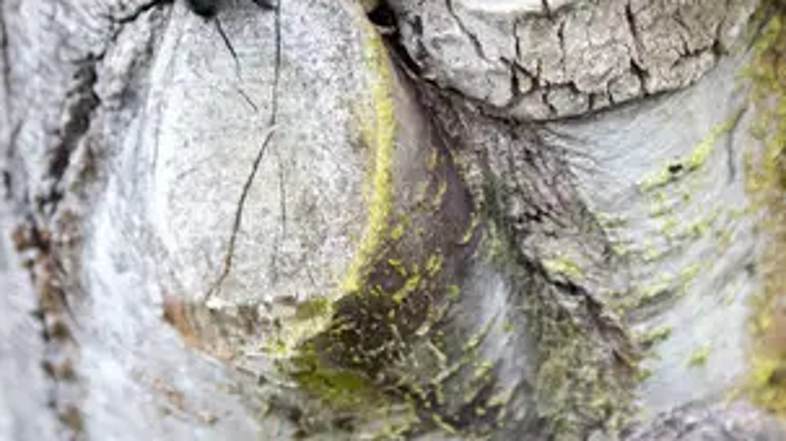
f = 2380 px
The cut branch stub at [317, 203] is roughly 0.048 meters across.
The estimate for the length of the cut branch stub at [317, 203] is 0.071 meters.
